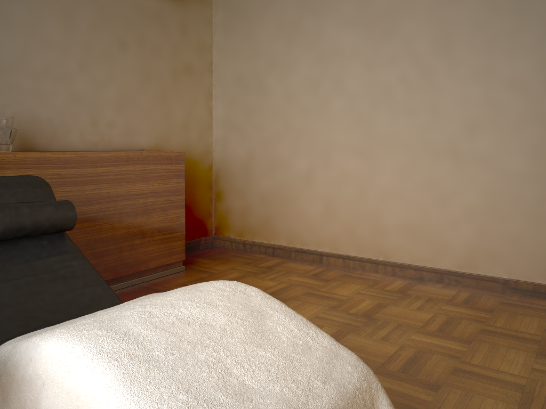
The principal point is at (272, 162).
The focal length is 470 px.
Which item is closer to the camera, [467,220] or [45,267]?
[45,267]

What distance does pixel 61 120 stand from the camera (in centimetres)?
317

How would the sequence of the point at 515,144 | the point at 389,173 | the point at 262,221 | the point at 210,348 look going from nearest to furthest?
the point at 210,348 → the point at 515,144 → the point at 389,173 → the point at 262,221

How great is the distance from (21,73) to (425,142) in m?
2.68

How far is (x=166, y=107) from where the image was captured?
392cm

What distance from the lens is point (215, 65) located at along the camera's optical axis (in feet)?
14.3

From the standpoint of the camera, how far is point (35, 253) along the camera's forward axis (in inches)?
71.6

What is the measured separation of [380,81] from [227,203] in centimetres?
176

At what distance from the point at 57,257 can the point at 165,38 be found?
2473 millimetres

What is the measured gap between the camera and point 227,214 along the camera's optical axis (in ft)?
14.1

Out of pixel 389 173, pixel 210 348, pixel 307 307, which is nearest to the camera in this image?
pixel 210 348

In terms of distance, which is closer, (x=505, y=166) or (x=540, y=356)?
(x=540, y=356)

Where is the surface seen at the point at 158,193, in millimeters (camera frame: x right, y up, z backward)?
(-801, -220, -3297)

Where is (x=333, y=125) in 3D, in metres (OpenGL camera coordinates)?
(0.47, 0.28, -3.66)

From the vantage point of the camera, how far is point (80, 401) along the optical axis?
0.92 meters

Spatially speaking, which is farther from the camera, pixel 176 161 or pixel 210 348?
pixel 176 161

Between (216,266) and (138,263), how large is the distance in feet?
2.23

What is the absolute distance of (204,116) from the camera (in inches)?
169

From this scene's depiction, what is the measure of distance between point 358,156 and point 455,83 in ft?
2.80

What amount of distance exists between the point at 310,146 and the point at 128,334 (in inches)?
112

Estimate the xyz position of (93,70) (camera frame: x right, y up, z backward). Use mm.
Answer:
(-1281, 657, -3352)

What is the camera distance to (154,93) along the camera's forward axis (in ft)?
12.5

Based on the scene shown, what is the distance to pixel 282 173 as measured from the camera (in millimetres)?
3951
